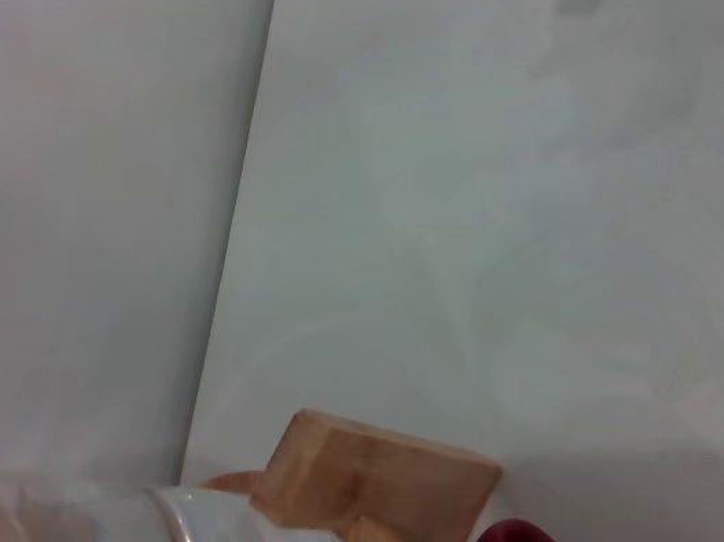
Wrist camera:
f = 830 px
Q1. how far is it the spot at pixel 337,40 to the spot at pixel 25,404
Answer in centimetres. Just the number.
A1. 24.1

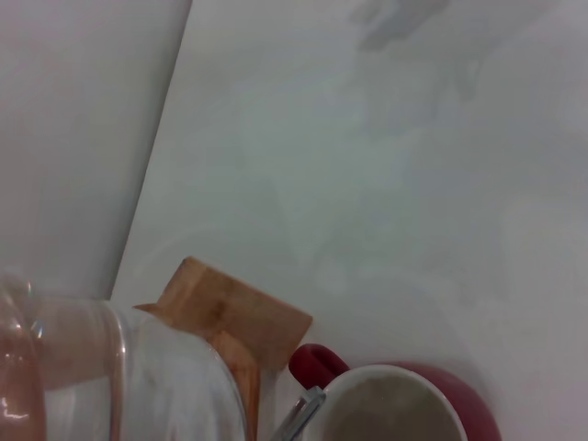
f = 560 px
Q2. how far is it the spot at pixel 105,340 to the cup at 404,408
Answer in centimetres. Just the number.
A2. 15.6

